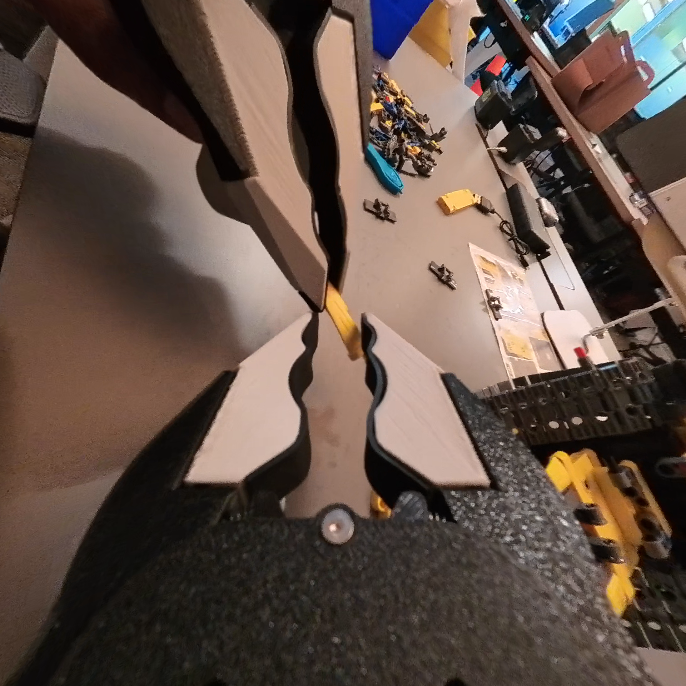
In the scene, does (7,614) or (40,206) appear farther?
(40,206)

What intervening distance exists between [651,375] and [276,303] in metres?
0.229

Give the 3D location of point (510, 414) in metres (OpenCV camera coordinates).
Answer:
(0.114, 0.049, 0.196)

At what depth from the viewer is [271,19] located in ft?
0.324

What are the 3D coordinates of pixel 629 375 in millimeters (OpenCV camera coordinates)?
(166, 19, 167)

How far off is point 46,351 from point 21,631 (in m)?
0.094

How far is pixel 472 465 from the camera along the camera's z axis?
0.067 metres

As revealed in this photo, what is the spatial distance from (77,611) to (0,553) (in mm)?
90

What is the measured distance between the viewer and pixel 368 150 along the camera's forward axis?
302 mm

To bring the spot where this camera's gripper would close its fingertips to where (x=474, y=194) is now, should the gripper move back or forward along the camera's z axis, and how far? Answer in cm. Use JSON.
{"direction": "forward", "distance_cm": 25.9}

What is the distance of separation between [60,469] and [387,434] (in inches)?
4.93

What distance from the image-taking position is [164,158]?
181mm

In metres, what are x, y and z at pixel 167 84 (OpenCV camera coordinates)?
(-0.045, -0.067, 0.074)

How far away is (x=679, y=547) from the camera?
15.1 centimetres

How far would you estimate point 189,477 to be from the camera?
0.064 meters

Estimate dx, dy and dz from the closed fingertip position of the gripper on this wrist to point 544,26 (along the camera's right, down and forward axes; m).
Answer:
(2.709, -4.237, 3.720)

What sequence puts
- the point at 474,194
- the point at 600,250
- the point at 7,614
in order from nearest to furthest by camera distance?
the point at 7,614 < the point at 474,194 < the point at 600,250

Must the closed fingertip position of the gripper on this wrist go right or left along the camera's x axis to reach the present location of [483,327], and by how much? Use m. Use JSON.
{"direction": "right", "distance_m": 0.150}

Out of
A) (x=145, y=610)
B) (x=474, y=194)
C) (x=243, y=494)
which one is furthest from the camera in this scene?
(x=474, y=194)

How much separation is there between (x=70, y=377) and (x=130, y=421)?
0.096ft

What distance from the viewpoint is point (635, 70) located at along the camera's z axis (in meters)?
1.457

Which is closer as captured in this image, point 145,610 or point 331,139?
point 145,610

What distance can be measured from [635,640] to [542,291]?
0.394 meters

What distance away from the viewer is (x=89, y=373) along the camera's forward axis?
123mm

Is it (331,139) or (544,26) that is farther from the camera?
(544,26)

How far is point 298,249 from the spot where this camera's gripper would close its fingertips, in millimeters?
49

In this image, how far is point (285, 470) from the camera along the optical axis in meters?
0.068
